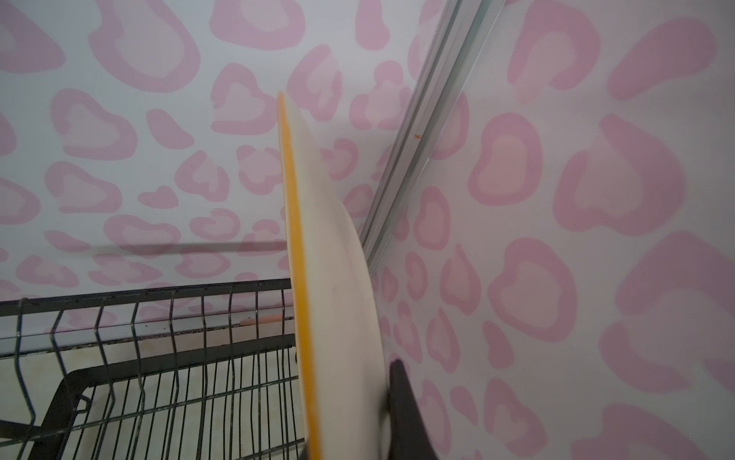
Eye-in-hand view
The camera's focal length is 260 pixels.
Give me the range from the camera to the spot at pixel column 626, row 191. Use centimeters. 14.4
Length of the straight line joining the spot at pixel column 397, row 102 and the spot at pixel column 539, row 103 (centimeters)? 13.5
Please compare the spot at pixel column 397, row 102 and the spot at pixel column 539, row 103 and say which is nearer to the camera. spot at pixel column 539, row 103
From the spot at pixel column 611, row 138, how far is the spot at pixel column 564, row 297 (centimeters)? 9.6
The spot at pixel column 133, row 227 is further than the spot at pixel column 611, row 138 by how much (centimeters)? 15.7
